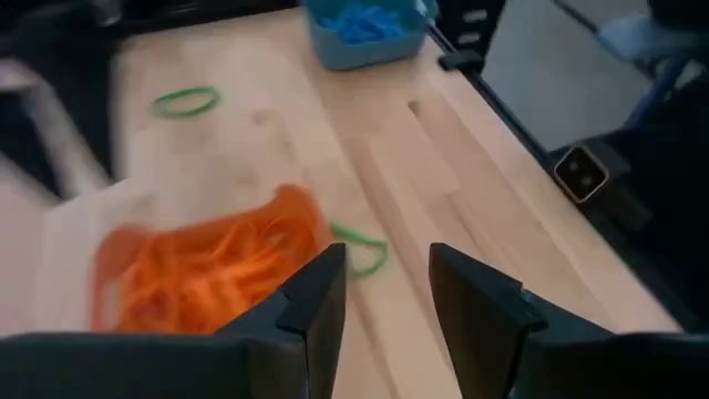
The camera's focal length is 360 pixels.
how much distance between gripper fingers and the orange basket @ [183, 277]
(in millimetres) ~204 millimetres.
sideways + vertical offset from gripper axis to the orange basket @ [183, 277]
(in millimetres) 136 millimetres left and 83 millimetres down.
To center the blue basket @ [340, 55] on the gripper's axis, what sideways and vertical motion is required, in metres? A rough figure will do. 0.03 metres left and 0.07 metres up.
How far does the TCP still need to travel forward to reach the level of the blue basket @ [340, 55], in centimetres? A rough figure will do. ~36 centimetres.
